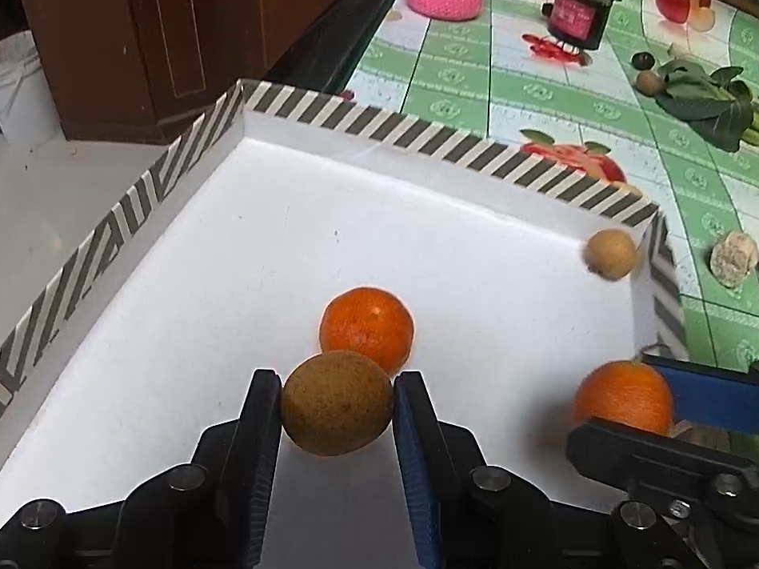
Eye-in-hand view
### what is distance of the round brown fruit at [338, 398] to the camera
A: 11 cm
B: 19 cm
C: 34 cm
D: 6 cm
A

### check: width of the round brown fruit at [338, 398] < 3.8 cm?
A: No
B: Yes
B

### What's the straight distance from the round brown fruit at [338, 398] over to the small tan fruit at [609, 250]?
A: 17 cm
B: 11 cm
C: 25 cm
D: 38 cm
A

